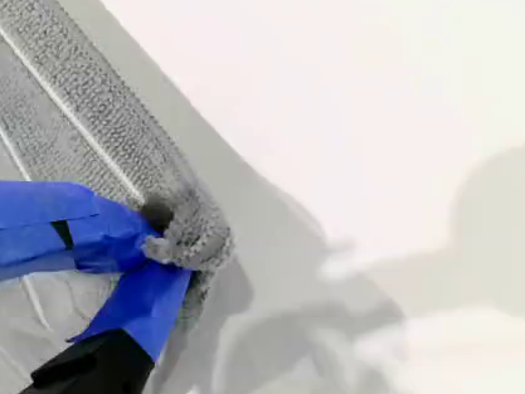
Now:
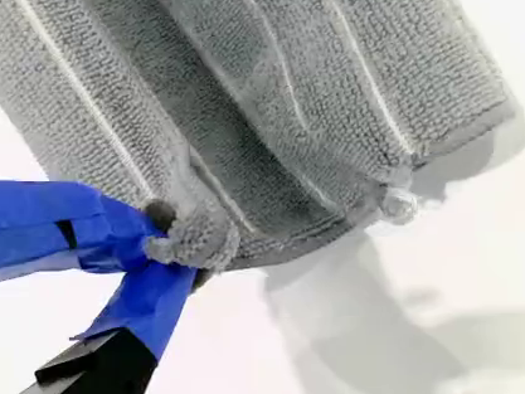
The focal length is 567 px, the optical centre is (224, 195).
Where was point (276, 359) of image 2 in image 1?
out of view
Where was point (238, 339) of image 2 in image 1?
out of view
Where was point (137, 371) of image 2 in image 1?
on the gripper
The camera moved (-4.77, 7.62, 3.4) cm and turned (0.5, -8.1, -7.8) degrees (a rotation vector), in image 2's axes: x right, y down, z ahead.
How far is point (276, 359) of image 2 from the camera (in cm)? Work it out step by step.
In image 1: out of view, so can't triangulate
Depth: about 21.3 cm
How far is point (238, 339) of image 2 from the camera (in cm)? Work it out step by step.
In image 1: out of view, so can't triangulate
Depth: about 21.8 cm
